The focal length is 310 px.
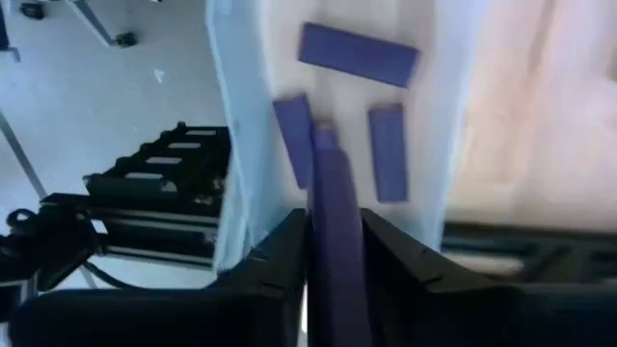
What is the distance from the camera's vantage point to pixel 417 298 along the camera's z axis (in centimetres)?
6.3

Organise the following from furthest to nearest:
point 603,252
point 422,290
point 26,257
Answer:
point 26,257, point 603,252, point 422,290

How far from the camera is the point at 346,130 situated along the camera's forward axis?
238mm

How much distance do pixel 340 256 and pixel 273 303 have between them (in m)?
0.035

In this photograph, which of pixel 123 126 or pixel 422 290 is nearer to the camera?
pixel 422 290

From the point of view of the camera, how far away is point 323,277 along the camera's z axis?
0.253 feet

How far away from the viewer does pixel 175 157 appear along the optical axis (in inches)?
15.29

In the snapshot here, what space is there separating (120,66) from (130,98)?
0.427 ft

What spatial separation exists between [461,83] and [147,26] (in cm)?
119.6

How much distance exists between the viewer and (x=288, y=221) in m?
0.093

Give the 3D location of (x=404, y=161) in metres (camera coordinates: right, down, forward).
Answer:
(0.071, -0.007, 0.231)

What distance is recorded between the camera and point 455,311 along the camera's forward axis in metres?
0.051

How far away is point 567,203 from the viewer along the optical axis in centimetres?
23.1

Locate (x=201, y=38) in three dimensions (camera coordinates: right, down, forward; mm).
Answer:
(-365, -461, 1079)

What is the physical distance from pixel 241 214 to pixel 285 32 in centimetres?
12.9

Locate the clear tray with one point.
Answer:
[231, 125]

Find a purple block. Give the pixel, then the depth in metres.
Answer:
(332, 208), 0.090 metres

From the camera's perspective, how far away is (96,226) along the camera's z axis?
0.344 meters

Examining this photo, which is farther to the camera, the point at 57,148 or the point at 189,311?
the point at 57,148
